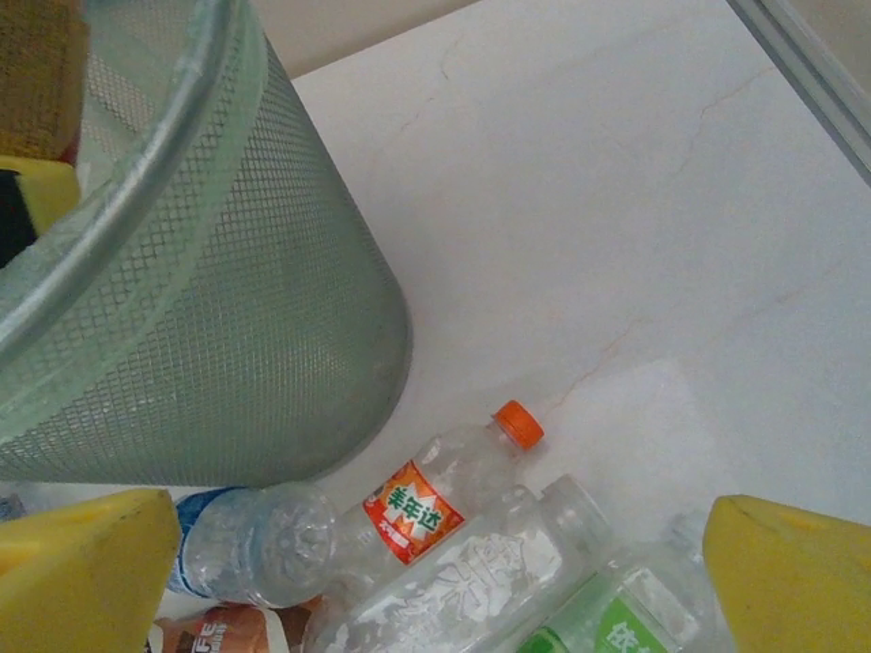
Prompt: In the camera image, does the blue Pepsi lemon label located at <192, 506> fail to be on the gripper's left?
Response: no

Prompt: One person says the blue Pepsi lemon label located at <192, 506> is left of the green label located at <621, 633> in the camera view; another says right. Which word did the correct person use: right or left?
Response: left

